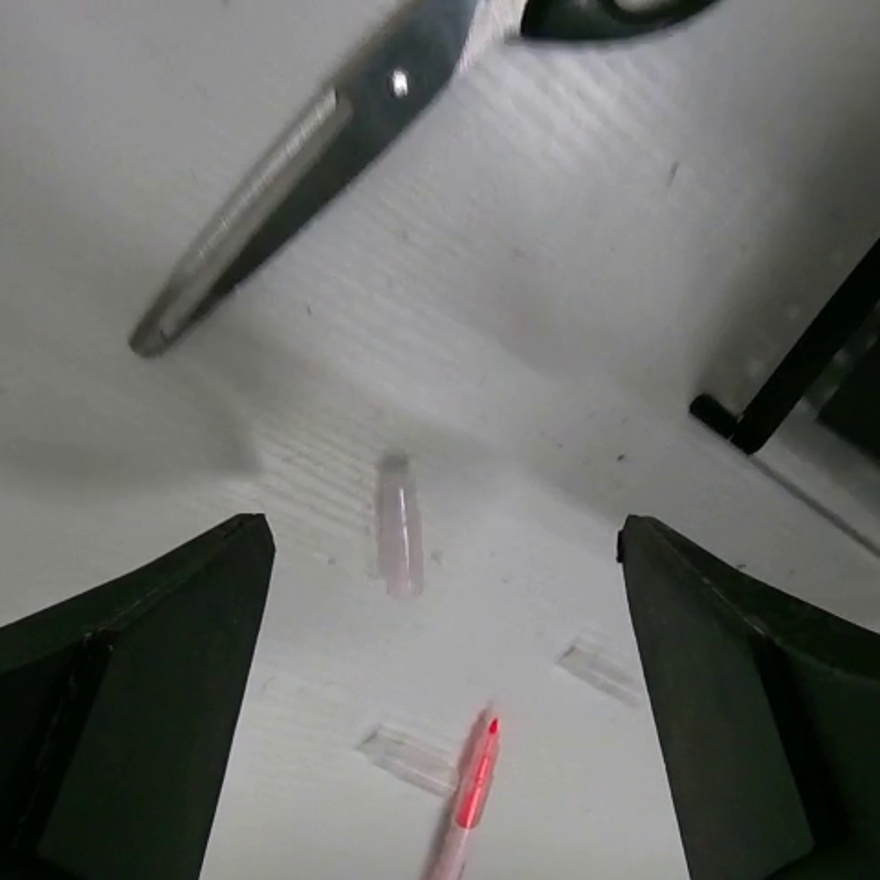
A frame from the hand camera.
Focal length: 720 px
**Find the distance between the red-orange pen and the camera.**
23.6 cm

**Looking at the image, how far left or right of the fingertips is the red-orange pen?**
right: 0.6 cm

